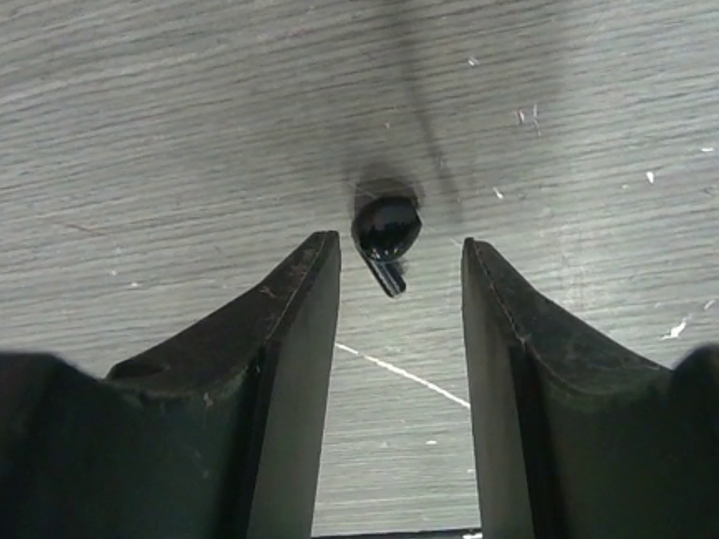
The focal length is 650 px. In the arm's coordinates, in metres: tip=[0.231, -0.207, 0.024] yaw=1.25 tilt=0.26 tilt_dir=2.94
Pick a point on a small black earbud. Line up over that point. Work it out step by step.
Small black earbud: at (385, 233)
Spot straight below the gripper: (397, 230)
Error right in the image ≈ -0.003 m
Error up in the image ≈ 0.000 m
Image right, in the arm's axes = (cos(yaw), sin(yaw)) = (cos(1.25), sin(1.25)) = (0.315, 0.949)
Image up, in the arm's axes = (-sin(yaw), cos(yaw)) = (-0.949, 0.315)
Move = error right · image right + error up · image up = -0.003 · (0.315, 0.949) + 0.000 · (-0.949, 0.315) = (-0.001, -0.003) m
Goal = tip + move = (0.231, -0.207) + (-0.001, -0.003) = (0.230, -0.210) m
Length of the move = √((-0.001)² + (-0.003)²) = 0.003 m
Lined up to begin with (within 0.02 m)? 0.003 < 0.02, so yes
